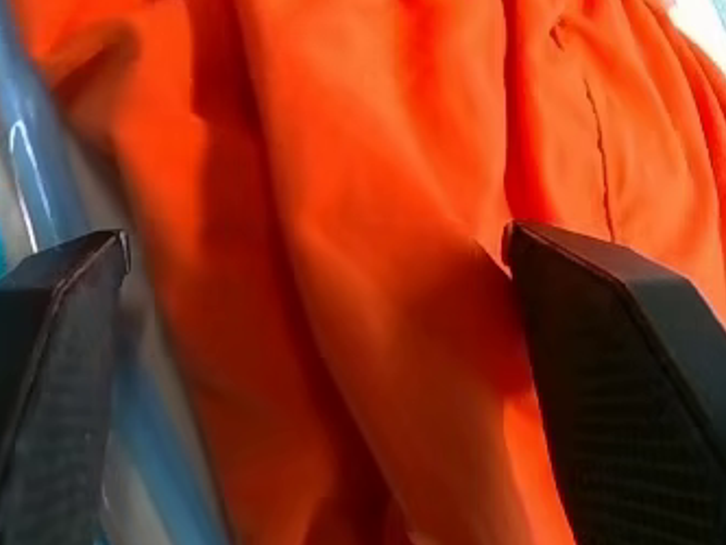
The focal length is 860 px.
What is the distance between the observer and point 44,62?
0.10 metres

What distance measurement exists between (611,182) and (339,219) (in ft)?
0.20

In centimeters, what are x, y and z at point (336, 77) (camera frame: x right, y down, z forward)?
(-0.3, -2.2, 9.8)

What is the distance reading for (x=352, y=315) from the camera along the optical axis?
0.303 ft

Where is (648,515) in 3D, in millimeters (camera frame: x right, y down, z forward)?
(23, 20, 75)

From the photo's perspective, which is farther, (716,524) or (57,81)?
(57,81)

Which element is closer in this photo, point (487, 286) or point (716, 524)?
point (716, 524)

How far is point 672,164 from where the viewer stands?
5.80 inches

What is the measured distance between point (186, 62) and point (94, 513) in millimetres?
51

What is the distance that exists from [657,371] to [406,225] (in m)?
0.03

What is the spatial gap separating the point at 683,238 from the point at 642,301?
77mm

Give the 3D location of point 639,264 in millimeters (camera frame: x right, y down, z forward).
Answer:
(26, -1, 84)

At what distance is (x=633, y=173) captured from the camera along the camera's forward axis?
141 mm

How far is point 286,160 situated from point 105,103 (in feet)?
0.08

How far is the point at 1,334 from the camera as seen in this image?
70 mm

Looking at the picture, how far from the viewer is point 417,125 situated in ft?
0.35

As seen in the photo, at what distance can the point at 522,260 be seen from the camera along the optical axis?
9.7cm

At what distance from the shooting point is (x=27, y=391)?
0.07m

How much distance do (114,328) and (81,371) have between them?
0.63 inches

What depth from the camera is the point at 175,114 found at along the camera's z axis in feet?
0.32

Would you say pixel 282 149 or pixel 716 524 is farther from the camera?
pixel 282 149
